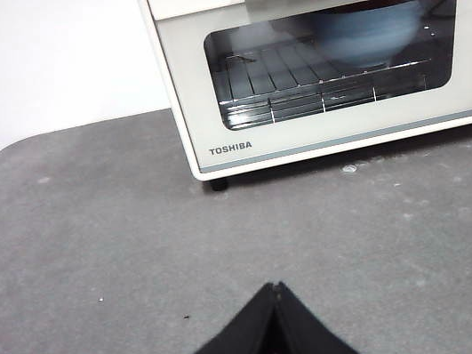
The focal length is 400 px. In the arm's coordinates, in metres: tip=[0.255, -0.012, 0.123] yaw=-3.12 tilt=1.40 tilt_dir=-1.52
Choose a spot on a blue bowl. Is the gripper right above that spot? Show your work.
Blue bowl: pixel (368, 27)
Where the gripper would land: below the image
Error right in the image: about 0.090 m
Error up in the image: about 0.290 m
Image right, in the arm's axes = (cos(yaw), sin(yaw)) = (cos(-3.12), sin(-3.12)) = (-1.000, -0.022)
Image up, in the arm's axes = (-sin(yaw), cos(yaw)) = (0.022, -1.000)
Move = error right * image right + error up * image up = 0.090 * (-1.000, -0.022) + 0.290 * (0.022, -1.000) = (-0.084, -0.292) m
Target = tip + move = (0.255, -0.012) + (-0.084, -0.292) = (0.171, -0.304) m
Length of the move = sqrt((-0.084)^2 + (-0.292)^2) = 0.304 m
Lined up (within 0.02 m)? 0.304 >= 0.02, so no
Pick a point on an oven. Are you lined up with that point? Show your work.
Oven: pixel (338, 88)
Where the gripper would land: below the image
Error right in the image: about 0.060 m
Error up in the image: about 0.287 m
Image right, in the arm's axes = (cos(yaw), sin(yaw)) = (cos(-3.12), sin(-3.12)) = (-1.000, -0.022)
Image up, in the arm's axes = (-sin(yaw), cos(yaw)) = (0.022, -1.000)
Move = error right * image right + error up * image up = 0.060 * (-1.000, -0.022) + 0.287 * (0.022, -1.000) = (-0.054, -0.288) m
Target = tip + move = (0.255, -0.012) + (-0.054, -0.288) = (0.201, -0.300) m
Length of the move = sqrt((-0.054)^2 + (-0.288)^2) = 0.293 m
Lined up (within 0.02 m)? 0.293 >= 0.02, so no
